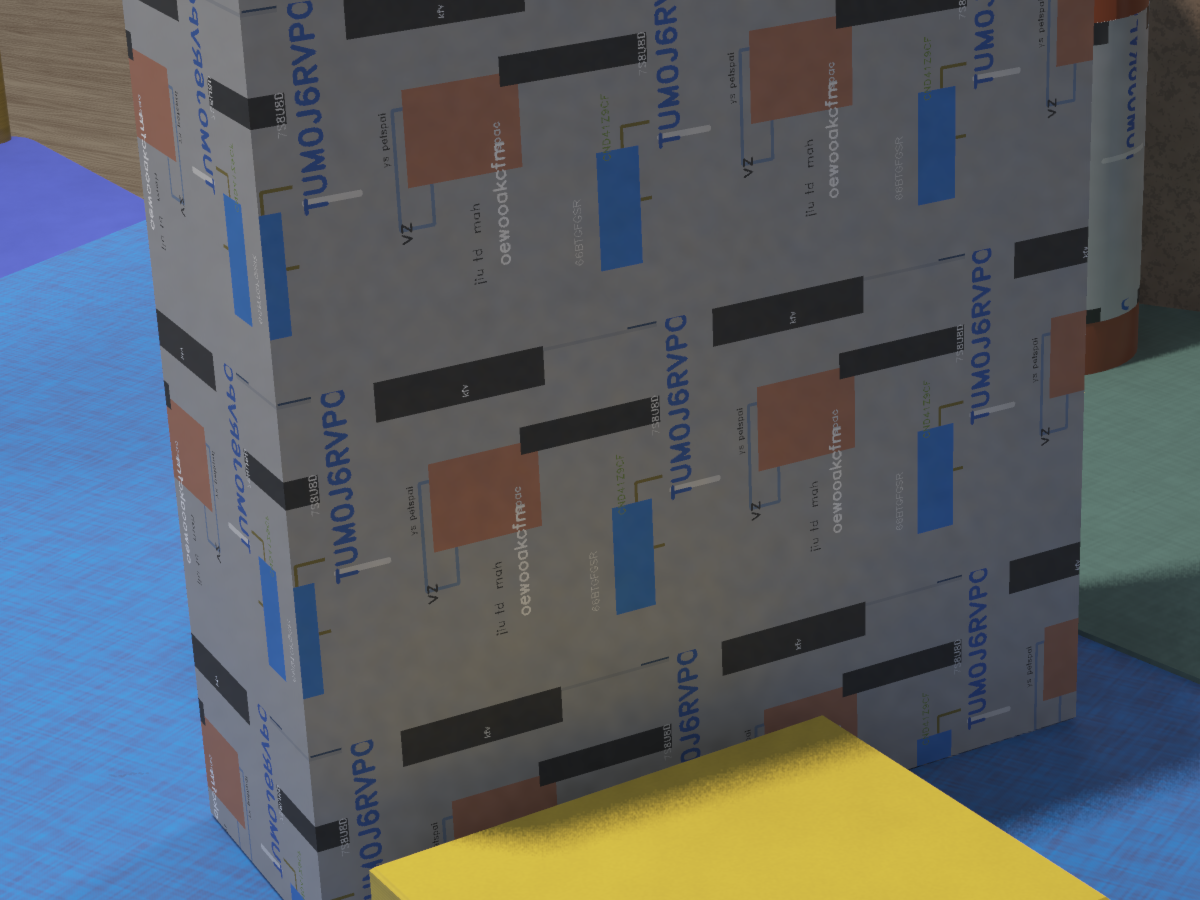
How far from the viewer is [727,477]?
1.678 ft

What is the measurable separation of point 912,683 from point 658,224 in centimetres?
11.9

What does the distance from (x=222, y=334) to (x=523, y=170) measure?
6.1cm

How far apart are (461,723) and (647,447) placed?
0.06 metres

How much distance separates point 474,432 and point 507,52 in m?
0.07

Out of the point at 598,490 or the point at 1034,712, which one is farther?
the point at 1034,712

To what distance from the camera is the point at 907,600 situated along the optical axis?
542 mm

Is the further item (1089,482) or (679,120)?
(1089,482)

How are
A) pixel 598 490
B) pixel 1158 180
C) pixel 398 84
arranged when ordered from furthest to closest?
pixel 1158 180
pixel 598 490
pixel 398 84

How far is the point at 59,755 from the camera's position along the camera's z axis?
579 millimetres

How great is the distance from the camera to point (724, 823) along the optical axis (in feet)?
1.60

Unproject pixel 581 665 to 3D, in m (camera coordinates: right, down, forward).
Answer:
(-0.003, 0.040, 0.509)

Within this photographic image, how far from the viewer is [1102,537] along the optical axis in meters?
0.66

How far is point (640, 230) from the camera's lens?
485 mm

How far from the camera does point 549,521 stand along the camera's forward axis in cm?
49.6

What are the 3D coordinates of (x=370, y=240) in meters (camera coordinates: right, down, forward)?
(-0.039, -0.035, 0.461)

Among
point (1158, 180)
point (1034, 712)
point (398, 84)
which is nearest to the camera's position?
point (398, 84)

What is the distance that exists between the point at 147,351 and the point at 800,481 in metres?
0.34

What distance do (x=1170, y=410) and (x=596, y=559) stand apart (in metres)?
0.28

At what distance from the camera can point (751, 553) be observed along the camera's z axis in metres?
0.52

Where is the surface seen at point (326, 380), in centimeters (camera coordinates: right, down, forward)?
(-4.6, -1.2, 46.5)

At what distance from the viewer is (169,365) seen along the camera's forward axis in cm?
51.2

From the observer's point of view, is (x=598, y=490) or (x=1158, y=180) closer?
(x=598, y=490)
